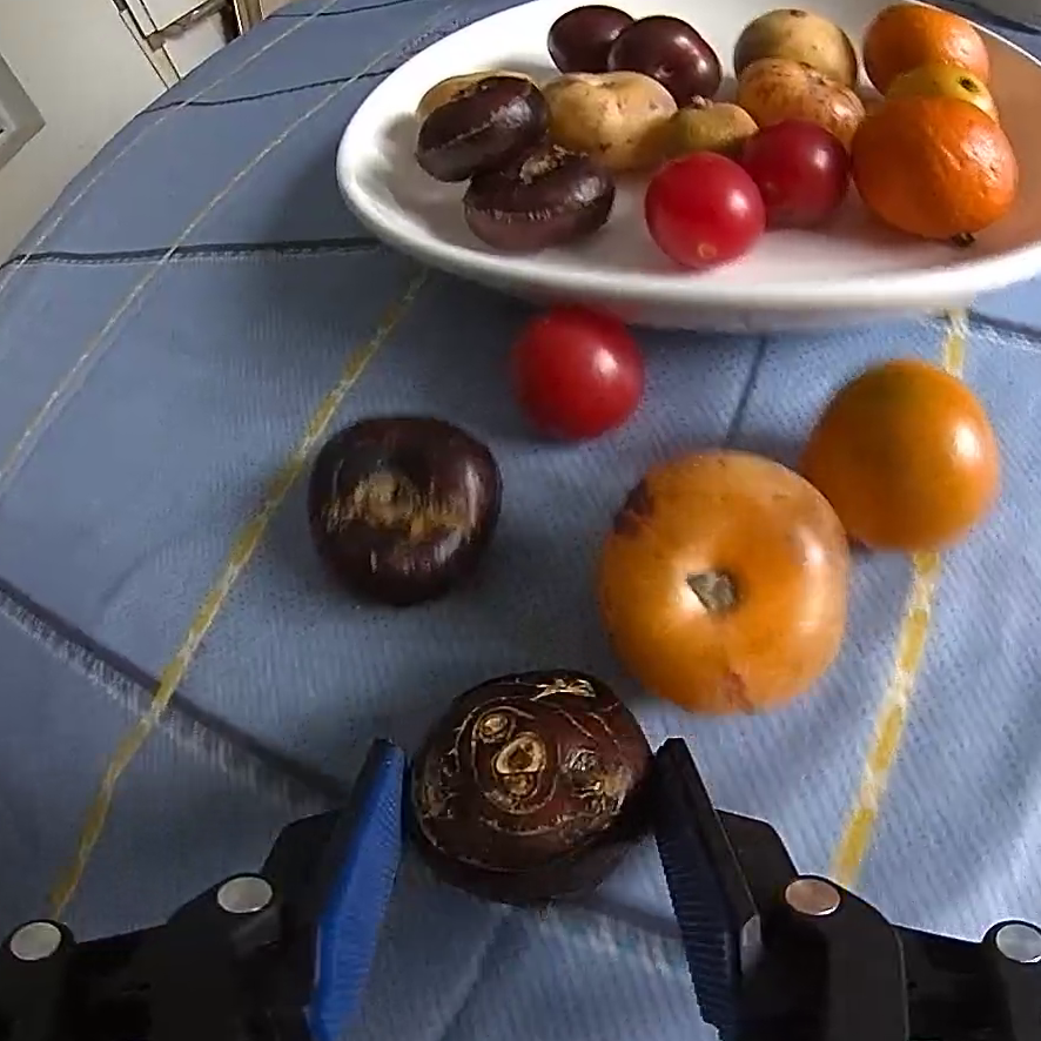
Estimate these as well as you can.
(1) The loose cherry tomato near (576, 373): how wide? (Unit: cm) Leave out the unit.
Solution: 2.8
(2) What's the z-distance of the smaller orange fruit near (901, 455) from the camera? (Unit: cm) Leave out the unit.
Solution: 11.3
(3) So how far away from us is the large orange persimmon-like fruit near (723, 582) in this picture? (Unit: cm) Leave out the unit.
Solution: 11.0
(4) Compare the depth of the loose cherry tomato near (576, 373) and the white oval plate near (764, 294); which is closer to the camera?
Solution: white oval plate
